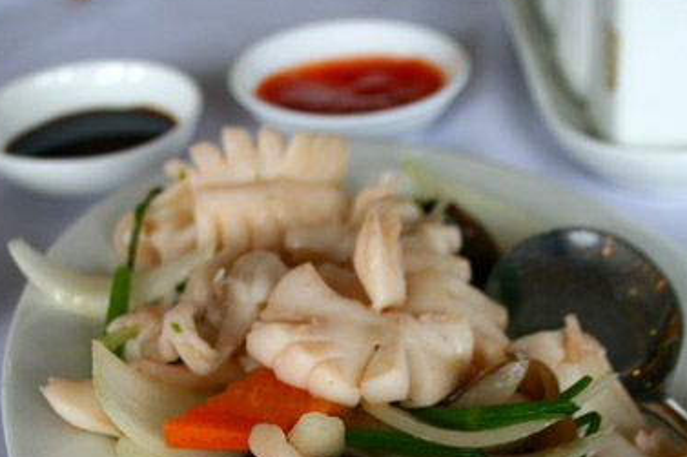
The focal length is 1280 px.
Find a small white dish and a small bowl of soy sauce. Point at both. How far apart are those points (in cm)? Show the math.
Small white dish: at (347, 48), depth ≈ 55.2 cm
Small bowl of soy sauce: at (86, 124), depth ≈ 50.6 cm
Gap across the image ≈ 11.3 cm
Depth gap = 55.2 - 50.6 = 4.6 cm
Straight-line distance = sqrt(gap across the image^2 + depth gap^2) = sqrt(11.3^2 + 4.6^2) = 12.2 cm
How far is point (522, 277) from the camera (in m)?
0.387
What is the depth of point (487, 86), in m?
0.544
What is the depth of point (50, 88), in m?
0.513
